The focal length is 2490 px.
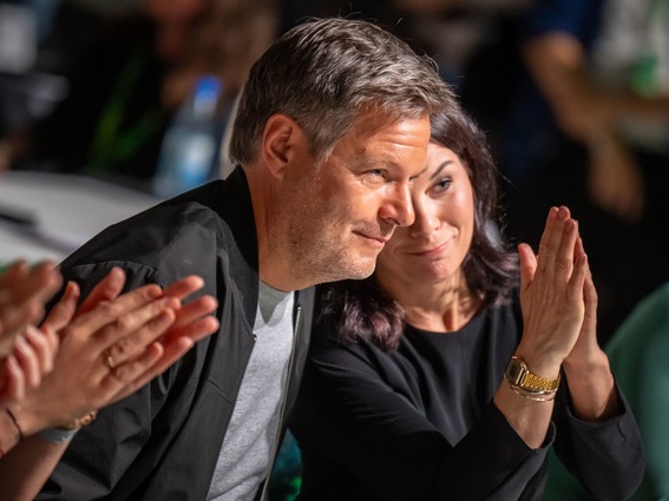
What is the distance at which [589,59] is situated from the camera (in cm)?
732

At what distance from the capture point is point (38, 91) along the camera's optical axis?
7304 mm

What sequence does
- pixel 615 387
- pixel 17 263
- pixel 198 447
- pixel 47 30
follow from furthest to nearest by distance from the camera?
1. pixel 47 30
2. pixel 615 387
3. pixel 198 447
4. pixel 17 263

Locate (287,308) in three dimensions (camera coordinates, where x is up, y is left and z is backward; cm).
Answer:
(-7, 6, -319)

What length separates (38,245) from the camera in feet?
16.8

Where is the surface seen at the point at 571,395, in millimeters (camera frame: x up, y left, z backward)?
(-194, -316, -3321)

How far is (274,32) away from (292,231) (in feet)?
15.2

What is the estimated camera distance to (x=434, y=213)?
133 inches

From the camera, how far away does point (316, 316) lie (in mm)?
3449

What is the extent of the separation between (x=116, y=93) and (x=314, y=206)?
16.3 ft

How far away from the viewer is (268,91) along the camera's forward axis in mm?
2991

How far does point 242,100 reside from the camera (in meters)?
3.13

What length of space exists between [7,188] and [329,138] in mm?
3568

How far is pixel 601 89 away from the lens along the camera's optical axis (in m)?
7.34

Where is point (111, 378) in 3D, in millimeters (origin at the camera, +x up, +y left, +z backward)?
(-117, 203, -2264)

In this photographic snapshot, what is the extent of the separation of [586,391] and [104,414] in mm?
896

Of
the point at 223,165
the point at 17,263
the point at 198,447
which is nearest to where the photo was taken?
the point at 17,263

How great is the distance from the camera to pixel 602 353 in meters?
3.30

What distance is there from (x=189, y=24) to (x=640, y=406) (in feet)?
14.8

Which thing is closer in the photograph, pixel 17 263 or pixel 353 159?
pixel 17 263

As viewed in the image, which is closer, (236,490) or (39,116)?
(236,490)

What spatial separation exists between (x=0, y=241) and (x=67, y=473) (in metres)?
2.55
